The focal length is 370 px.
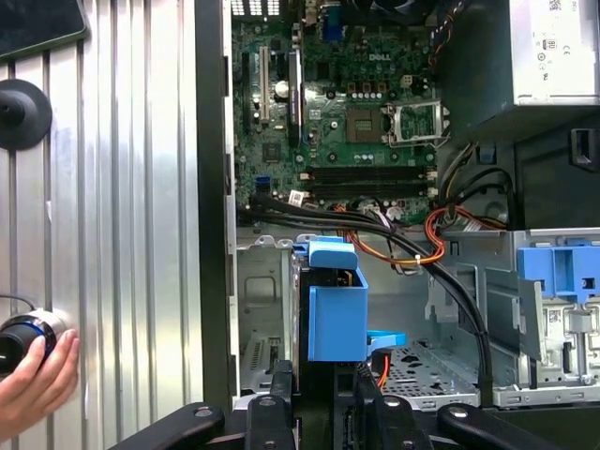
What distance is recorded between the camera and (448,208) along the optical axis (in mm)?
407

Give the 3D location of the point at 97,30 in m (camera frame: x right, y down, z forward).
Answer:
(-0.246, -0.240, 0.443)

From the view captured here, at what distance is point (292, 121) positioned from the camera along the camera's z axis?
14.45 inches

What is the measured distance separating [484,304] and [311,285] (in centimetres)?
28.1

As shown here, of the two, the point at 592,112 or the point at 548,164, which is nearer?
the point at 592,112

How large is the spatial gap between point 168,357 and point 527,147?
495 mm

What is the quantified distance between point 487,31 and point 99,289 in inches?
19.43

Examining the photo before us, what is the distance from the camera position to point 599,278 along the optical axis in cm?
29.3

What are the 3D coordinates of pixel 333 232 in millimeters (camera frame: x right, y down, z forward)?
(34, 3, 383)

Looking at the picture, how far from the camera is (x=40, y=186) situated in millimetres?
434

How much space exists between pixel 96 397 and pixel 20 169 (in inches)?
11.21

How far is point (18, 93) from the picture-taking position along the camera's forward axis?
42.7cm

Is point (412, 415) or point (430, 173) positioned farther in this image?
point (430, 173)

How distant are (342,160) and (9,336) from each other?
0.407 meters

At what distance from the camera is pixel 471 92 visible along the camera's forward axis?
37.3 cm

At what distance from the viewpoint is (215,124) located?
0.276m

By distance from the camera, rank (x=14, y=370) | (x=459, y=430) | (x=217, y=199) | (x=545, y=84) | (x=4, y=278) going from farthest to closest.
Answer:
1. (x=4, y=278)
2. (x=14, y=370)
3. (x=545, y=84)
4. (x=217, y=199)
5. (x=459, y=430)

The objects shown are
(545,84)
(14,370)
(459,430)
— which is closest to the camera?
(459,430)

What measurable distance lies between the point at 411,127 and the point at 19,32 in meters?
0.478

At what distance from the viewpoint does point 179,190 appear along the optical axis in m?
0.442

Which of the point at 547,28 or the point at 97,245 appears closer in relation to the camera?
the point at 547,28

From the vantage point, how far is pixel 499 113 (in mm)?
329

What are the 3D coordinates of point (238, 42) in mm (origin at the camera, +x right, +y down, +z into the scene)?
(-73, -220, 434)
